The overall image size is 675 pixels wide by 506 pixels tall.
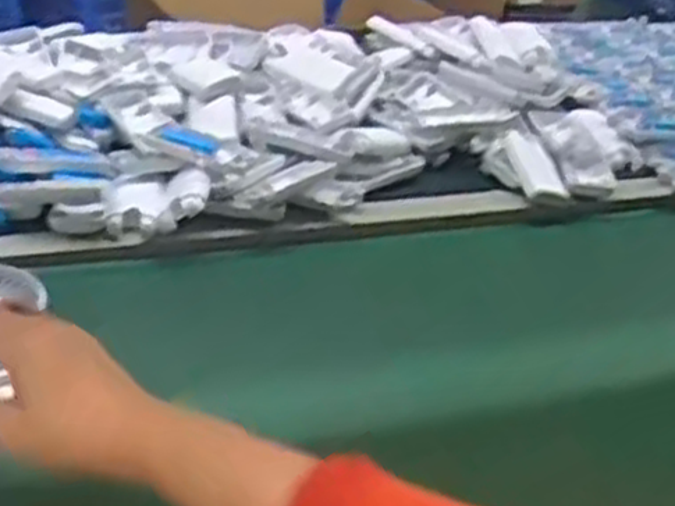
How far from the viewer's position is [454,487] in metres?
0.87

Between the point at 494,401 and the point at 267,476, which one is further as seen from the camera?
the point at 494,401

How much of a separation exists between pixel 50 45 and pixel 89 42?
0.04 m

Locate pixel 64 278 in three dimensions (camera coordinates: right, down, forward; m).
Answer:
(-0.211, 0.020, 0.780)

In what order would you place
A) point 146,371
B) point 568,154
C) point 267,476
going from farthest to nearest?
point 568,154
point 146,371
point 267,476

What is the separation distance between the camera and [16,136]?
82.7 centimetres

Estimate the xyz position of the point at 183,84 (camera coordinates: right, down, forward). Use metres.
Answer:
(-0.137, -0.150, 0.904)

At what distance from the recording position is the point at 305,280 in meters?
0.82

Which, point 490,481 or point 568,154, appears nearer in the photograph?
point 490,481

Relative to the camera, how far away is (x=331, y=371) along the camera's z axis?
0.84 metres

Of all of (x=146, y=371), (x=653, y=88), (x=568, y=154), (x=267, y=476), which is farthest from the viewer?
(x=653, y=88)

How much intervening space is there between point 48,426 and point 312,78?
1.856 ft

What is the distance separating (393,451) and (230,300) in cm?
18.6

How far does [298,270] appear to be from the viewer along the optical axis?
0.82m

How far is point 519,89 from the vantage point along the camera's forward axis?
1.03m

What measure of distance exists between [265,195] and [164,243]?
0.09 m

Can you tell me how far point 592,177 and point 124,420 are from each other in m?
0.62

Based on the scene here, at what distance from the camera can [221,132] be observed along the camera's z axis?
879 millimetres

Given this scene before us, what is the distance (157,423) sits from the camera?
458mm

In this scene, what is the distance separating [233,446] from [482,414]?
44.3cm

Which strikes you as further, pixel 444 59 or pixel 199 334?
pixel 444 59

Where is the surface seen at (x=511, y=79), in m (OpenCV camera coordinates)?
(0.171, -0.171, 1.035)

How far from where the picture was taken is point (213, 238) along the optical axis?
0.81m
